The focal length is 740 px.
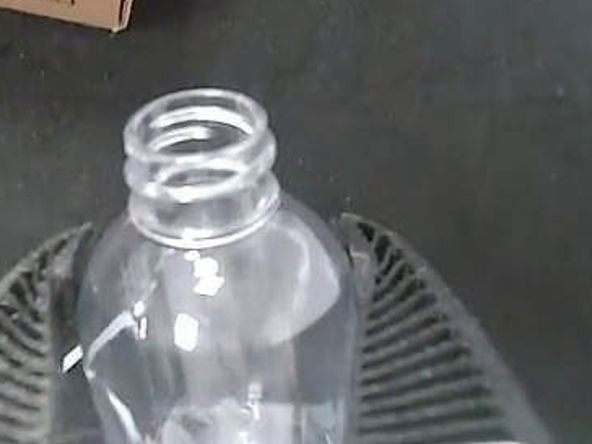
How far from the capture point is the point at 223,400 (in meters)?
0.118

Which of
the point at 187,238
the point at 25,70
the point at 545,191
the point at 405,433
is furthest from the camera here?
the point at 545,191

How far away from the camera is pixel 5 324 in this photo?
4.16 inches

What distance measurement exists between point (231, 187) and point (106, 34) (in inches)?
5.51

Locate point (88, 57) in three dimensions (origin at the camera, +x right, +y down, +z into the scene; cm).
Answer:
(-6.7, -5.3, 23.0)

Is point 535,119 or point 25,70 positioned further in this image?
point 535,119

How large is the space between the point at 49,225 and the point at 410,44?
5.36 inches

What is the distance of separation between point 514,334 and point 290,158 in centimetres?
9.3

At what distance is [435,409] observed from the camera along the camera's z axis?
3.70 inches

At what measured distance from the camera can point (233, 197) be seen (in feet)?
0.376

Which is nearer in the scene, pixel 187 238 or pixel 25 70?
pixel 187 238

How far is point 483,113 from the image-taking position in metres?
0.261

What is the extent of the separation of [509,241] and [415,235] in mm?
33

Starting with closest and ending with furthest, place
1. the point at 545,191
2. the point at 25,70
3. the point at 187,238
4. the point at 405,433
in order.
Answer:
the point at 405,433 < the point at 187,238 < the point at 25,70 < the point at 545,191

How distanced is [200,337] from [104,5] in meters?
0.134

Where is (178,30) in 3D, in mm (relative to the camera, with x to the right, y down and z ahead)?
(-39, -63, 238)

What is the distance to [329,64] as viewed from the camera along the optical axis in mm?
249

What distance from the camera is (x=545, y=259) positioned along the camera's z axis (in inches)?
10.26

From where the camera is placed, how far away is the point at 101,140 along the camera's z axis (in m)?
0.228

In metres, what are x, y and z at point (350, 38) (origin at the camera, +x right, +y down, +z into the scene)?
(0.019, -0.063, 0.252)

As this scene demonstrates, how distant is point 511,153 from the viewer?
0.262 meters

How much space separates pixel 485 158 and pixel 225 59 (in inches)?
3.76
